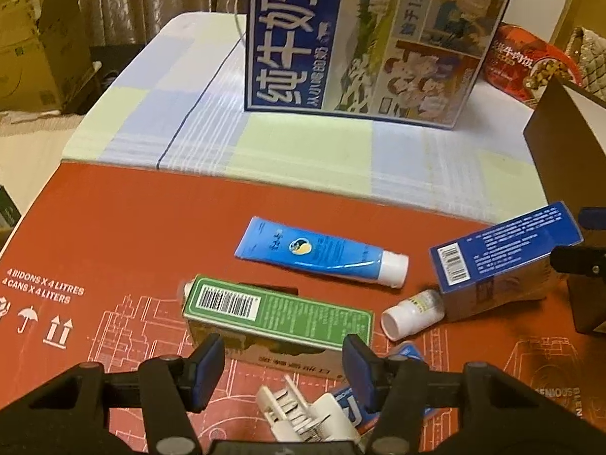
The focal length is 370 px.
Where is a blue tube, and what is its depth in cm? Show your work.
Position in the image: (319, 257)
Opposite edges: (242, 236), (407, 271)
Size in pixels = √((407 − 242)² + (271 − 236)²) = 169 px
Physical size ≈ 14.0 cm
Depth = focal length × physical size ÷ size in pixels = 370 × 14.0 ÷ 169 = 30.7 cm
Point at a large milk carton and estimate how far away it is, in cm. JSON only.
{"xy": [368, 32], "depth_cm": 32.8}
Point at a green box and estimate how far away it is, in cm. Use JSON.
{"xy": [280, 316], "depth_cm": 21.7}
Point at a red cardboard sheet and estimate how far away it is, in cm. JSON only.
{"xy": [107, 245], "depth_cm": 30.0}
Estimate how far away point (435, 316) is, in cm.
26.3
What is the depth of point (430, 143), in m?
0.417
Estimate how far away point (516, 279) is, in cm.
23.1
